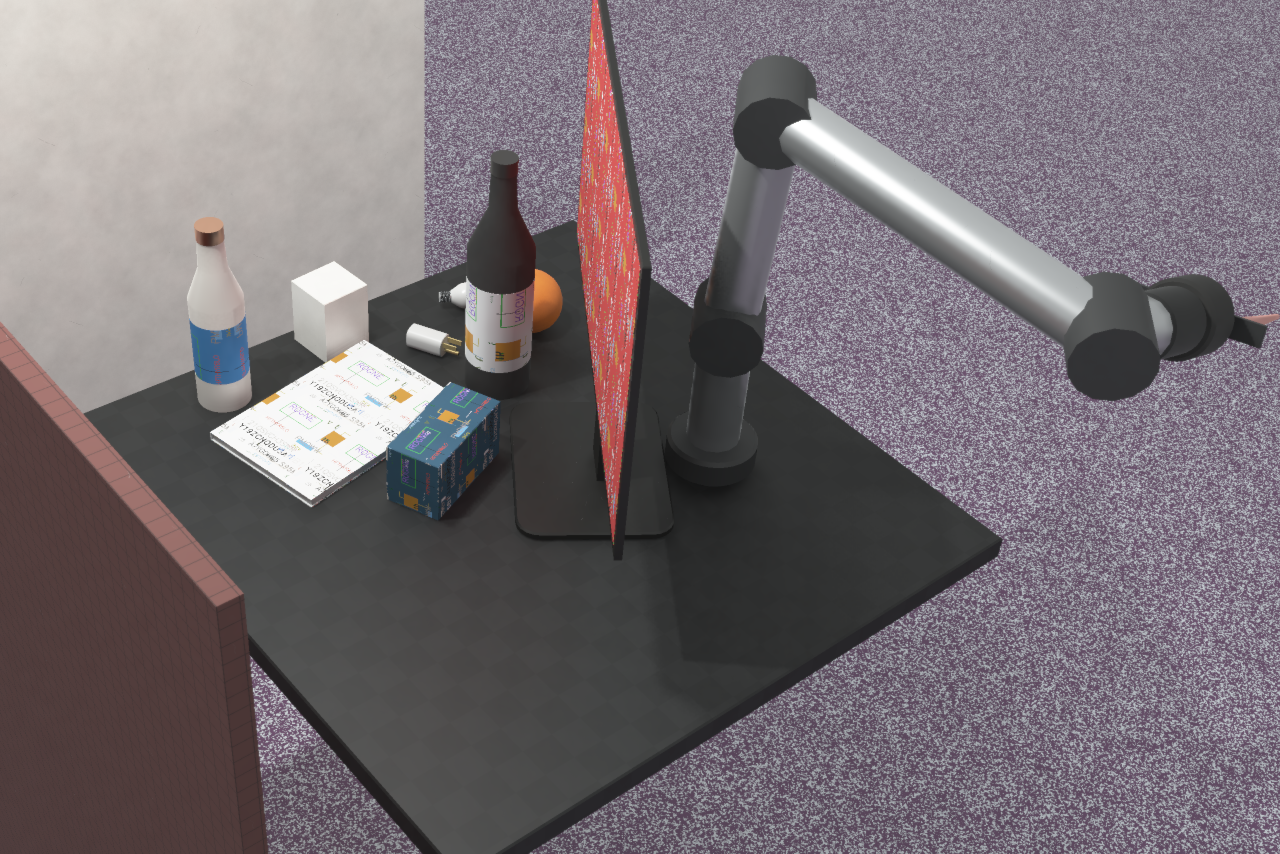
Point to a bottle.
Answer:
[218, 324]

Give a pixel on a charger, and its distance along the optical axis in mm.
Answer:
(431,340), 2045 mm

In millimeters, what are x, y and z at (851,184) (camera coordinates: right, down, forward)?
(195, -223, 1604)

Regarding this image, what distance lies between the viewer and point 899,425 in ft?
11.166

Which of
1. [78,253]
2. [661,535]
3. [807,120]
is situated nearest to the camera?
[807,120]

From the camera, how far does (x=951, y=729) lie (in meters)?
2.820

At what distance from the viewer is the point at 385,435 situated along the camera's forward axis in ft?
6.320

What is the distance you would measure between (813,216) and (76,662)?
9.025 feet

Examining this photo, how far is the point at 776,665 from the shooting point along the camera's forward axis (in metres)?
1.727

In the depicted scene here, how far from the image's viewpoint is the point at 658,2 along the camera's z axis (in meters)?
4.700

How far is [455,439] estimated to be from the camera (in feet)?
6.014

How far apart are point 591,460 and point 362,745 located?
17.86 inches

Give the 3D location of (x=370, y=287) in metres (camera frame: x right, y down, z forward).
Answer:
(-0.408, -0.211, 2.639)

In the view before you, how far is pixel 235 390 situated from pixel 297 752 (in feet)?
3.020

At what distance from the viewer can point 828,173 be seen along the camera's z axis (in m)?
1.617

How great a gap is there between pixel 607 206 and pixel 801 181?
2432mm

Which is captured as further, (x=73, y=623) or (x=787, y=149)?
(x=787, y=149)

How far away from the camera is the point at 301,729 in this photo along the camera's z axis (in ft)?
8.904

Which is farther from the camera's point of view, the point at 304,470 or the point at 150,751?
the point at 304,470
